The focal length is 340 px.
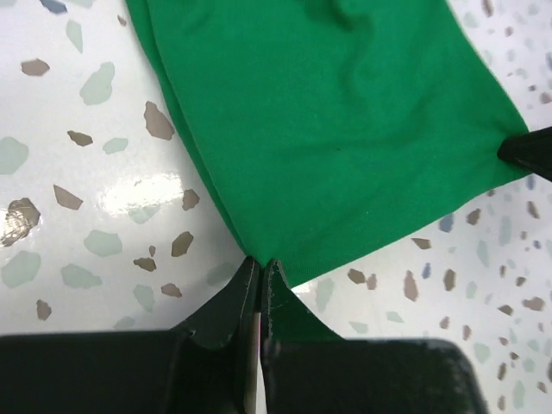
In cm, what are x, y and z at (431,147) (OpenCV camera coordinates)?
(9.8, -4.0, 21.9)

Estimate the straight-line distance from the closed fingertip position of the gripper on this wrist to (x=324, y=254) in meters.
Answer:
0.047

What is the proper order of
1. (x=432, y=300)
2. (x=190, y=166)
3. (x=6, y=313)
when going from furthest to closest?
1. (x=432, y=300)
2. (x=190, y=166)
3. (x=6, y=313)

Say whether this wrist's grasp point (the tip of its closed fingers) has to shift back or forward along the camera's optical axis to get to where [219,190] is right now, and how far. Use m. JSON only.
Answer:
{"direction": "forward", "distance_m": 0.022}

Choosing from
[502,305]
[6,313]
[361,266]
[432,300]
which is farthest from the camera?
[502,305]

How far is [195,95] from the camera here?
0.562 feet

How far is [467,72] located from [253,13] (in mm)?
164

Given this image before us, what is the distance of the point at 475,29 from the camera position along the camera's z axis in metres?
0.290

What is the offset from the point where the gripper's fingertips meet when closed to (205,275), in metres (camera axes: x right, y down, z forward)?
(-0.030, 0.009, 0.023)

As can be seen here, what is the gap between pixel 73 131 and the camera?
0.498 ft

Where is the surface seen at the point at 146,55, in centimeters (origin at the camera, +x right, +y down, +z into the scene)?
(-6.8, -7.8, 16.8)

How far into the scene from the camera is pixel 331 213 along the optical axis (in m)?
0.186

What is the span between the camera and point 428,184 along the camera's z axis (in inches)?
8.43

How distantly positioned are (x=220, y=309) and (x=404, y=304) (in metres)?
0.172

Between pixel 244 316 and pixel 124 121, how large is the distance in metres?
0.124

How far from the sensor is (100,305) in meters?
0.150

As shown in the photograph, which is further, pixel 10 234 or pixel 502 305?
pixel 502 305

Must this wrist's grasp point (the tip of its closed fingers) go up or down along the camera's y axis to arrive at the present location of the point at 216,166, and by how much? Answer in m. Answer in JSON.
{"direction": "up", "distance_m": 0.047}

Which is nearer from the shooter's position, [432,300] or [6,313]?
[6,313]

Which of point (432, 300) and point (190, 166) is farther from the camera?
point (432, 300)

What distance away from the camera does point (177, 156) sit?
0.560 feet

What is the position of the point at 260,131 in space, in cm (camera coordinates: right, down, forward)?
(-1.2, -4.2, 18.0)

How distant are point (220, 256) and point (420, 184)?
0.432 ft

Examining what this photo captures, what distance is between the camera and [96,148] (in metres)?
0.155

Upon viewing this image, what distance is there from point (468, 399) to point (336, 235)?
157mm

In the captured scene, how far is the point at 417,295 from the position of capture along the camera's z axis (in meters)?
0.230

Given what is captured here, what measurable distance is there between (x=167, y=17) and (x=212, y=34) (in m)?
0.023
